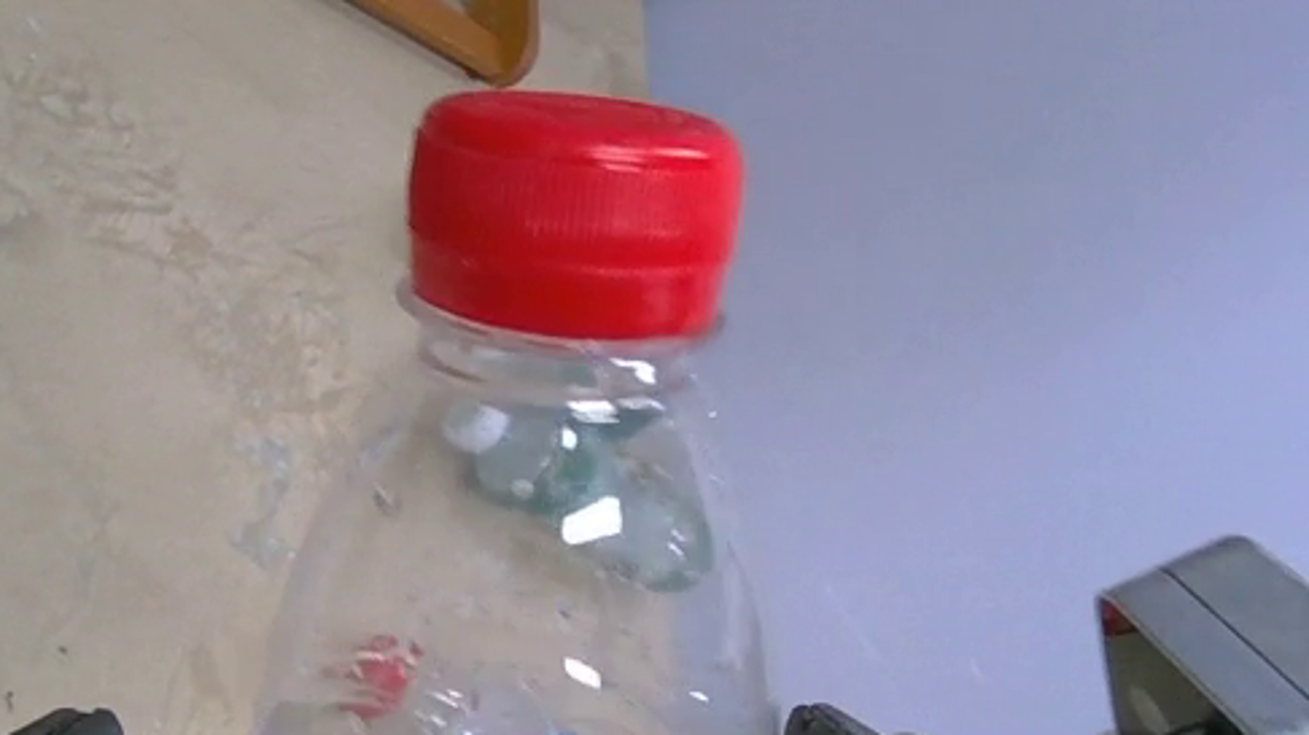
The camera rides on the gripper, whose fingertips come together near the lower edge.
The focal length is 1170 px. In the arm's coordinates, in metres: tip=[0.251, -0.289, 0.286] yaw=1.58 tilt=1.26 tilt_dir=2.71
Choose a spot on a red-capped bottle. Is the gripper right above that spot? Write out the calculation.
Red-capped bottle: pixel (518, 714)
Going straight down, the gripper lands at: (449, 727)
Error right in the picture ~ -0.008 m, ignoring height (the point only appears right of the landing spot because of the viewpoint)
Error up in the picture ~ 0.001 m
Picture right, in the arm's axes = (cos(yaw), sin(yaw)) = (cos(1.58), sin(1.58)) = (-0.009, 1.000)
Picture up, in the arm's axes = (-sin(yaw), cos(yaw)) = (-1.000, -0.009)
Move = error right * picture right + error up * picture up = -0.008 * (-0.009, 1.000) + 0.001 * (-1.000, -0.009) = (-0.001, -0.008) m
Target = tip + move = (0.251, -0.289) + (-0.001, -0.008) = (0.250, -0.297) m
Distance to move = sqrt((-0.001)**2 + (-0.008)**2) = 0.008 m
Lined up (within 0.02 m)? 0.008 < 0.02, so yes
